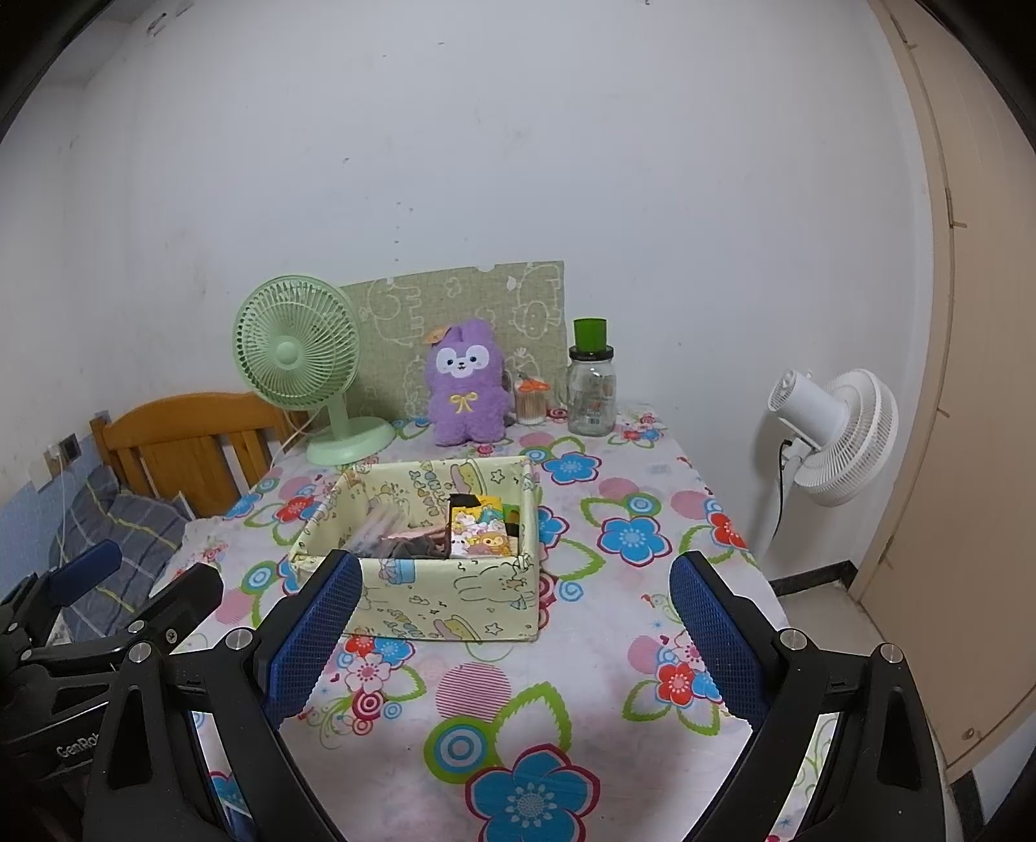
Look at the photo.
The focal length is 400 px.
> Which side of the image has the white floor fan in it, left or right?
right
> To shove the white floor fan toward the middle of the image, which side of it do you press on, left or right?
right
